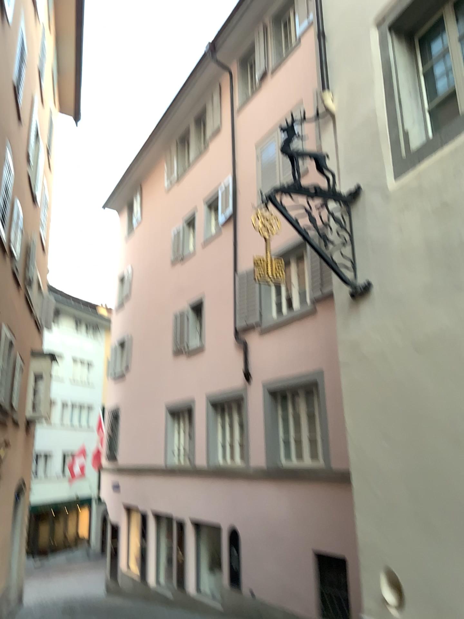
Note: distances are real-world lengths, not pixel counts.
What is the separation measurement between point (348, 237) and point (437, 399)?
1.72m

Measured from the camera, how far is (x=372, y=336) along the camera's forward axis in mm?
4242

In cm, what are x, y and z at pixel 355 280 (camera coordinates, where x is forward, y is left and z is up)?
(448, -106, 24)

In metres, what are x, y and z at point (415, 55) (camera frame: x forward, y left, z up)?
(4.28, -1.51, 2.09)

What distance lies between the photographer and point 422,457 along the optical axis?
11.8 ft

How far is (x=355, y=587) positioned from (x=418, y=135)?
147 inches

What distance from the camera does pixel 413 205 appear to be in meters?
3.88

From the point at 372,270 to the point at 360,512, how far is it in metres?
1.99

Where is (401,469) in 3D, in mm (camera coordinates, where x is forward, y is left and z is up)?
(3818, -1245, -1193)

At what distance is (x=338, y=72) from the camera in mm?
4895

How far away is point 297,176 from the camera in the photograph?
186 inches

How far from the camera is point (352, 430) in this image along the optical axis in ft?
14.5

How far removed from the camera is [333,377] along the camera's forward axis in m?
4.77

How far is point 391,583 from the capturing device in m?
3.81

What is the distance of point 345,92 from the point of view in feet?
15.8
